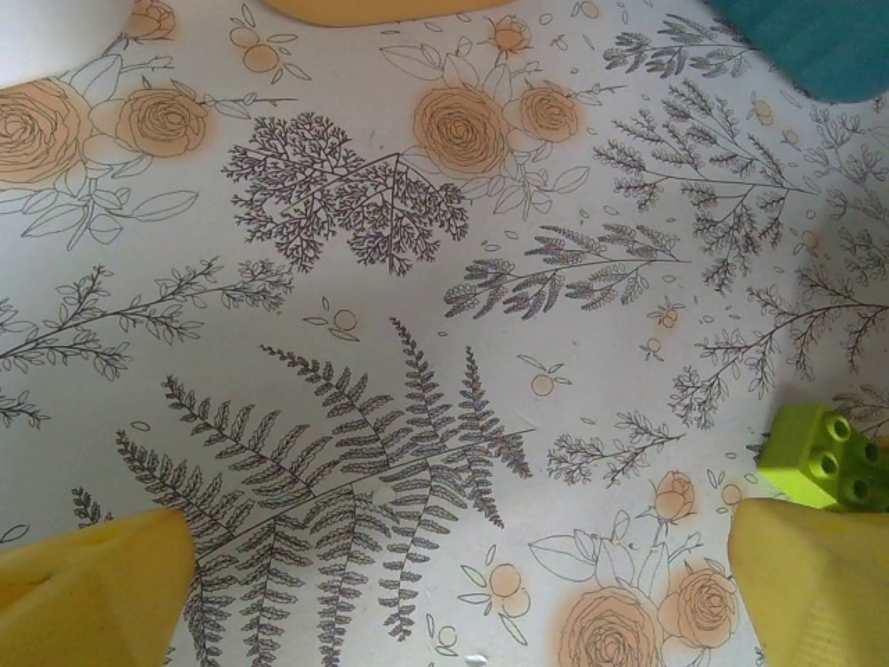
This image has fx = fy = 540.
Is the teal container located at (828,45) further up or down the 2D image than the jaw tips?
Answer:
Up
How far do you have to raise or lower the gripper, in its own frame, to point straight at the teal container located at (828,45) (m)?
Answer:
0.084 up
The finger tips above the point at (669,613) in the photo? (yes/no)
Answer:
Yes
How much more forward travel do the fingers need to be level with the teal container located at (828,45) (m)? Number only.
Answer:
0.210
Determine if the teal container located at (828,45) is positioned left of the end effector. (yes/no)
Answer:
No
